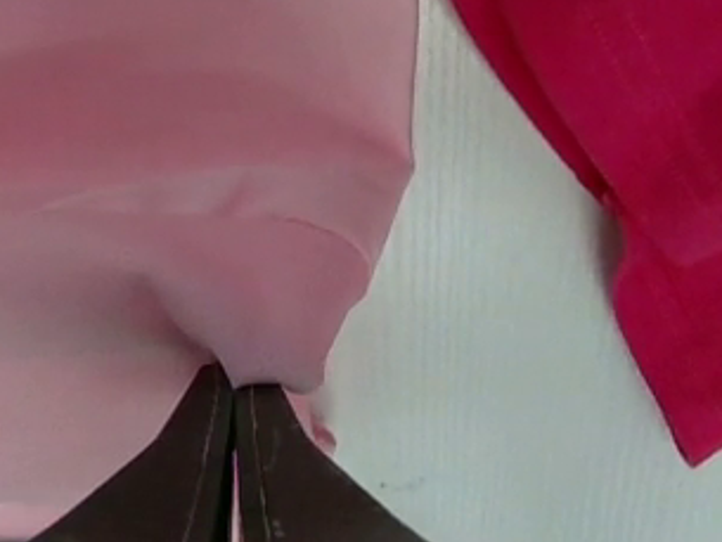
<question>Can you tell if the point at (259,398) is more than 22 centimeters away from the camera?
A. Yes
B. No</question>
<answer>B</answer>
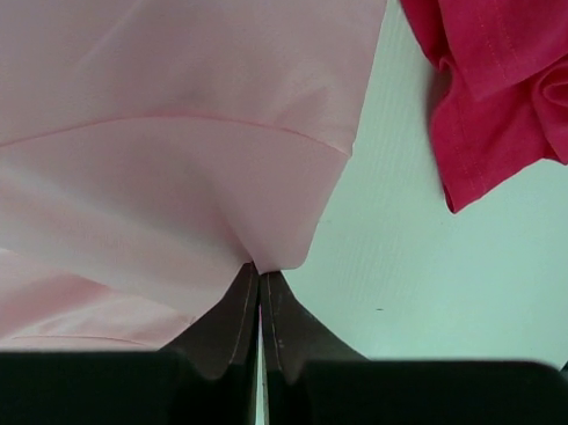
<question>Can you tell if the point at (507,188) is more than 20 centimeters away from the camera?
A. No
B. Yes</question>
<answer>B</answer>
